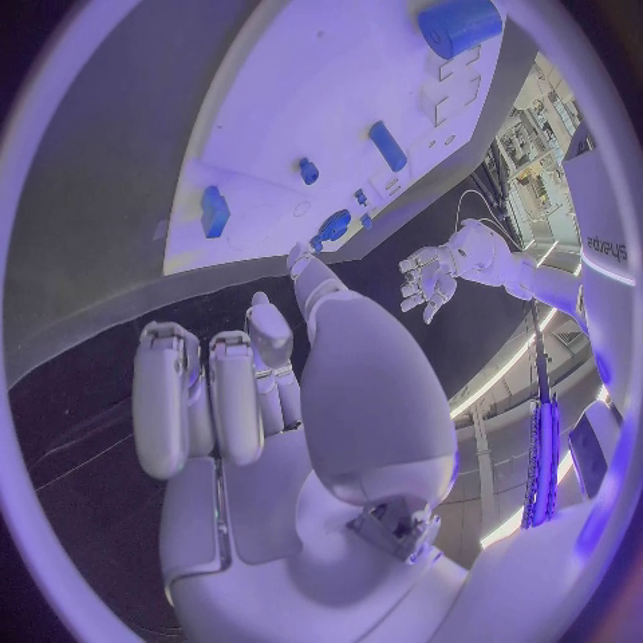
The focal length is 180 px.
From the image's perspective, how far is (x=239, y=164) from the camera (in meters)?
0.092

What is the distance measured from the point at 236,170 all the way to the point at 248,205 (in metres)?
0.053

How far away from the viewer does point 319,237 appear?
299 mm

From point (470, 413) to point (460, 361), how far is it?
64.06 inches

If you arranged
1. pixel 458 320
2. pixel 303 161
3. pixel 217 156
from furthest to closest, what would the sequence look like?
pixel 458 320, pixel 303 161, pixel 217 156

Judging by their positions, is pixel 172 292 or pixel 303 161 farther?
pixel 172 292

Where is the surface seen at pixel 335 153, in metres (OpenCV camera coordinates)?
(0.017, -0.115, 0.128)

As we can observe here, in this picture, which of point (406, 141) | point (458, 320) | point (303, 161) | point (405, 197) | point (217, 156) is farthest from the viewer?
point (458, 320)

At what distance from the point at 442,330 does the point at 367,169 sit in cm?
114.0

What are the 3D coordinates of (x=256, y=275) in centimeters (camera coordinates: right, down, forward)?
(-10.5, -6.6, 30.8)

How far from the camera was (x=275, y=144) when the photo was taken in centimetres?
9.4

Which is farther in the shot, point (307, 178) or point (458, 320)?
point (458, 320)

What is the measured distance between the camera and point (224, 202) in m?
0.107

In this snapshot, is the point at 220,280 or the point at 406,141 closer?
the point at 406,141

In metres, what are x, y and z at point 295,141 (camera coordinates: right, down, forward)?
(-0.014, -0.099, 0.100)

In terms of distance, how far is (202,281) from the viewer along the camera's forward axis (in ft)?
0.687

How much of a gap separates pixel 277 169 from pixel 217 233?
0.059 metres

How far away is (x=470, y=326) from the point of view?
1.010 metres

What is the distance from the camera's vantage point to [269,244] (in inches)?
9.39

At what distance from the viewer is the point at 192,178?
0.088m

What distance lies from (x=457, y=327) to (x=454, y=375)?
27.8 centimetres

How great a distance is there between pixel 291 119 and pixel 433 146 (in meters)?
0.245

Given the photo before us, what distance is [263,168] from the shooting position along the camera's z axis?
0.106m
